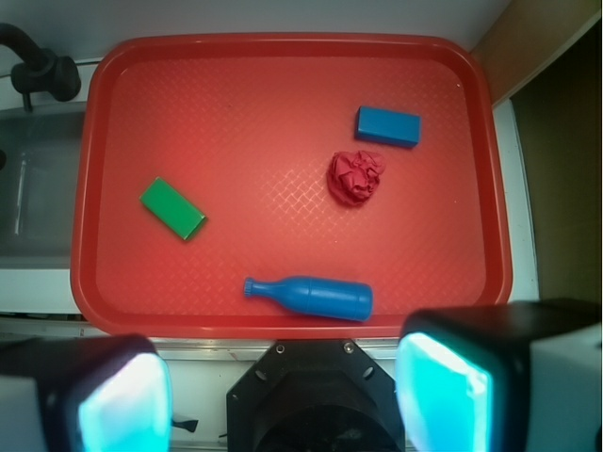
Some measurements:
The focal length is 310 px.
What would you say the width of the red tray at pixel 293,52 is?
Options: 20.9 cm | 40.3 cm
40.3 cm
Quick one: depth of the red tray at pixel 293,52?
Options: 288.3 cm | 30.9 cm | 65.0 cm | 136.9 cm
30.9 cm
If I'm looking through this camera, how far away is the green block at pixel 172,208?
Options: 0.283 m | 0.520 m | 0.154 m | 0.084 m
0.283 m
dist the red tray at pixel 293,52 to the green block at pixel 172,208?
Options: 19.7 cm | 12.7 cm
19.7 cm
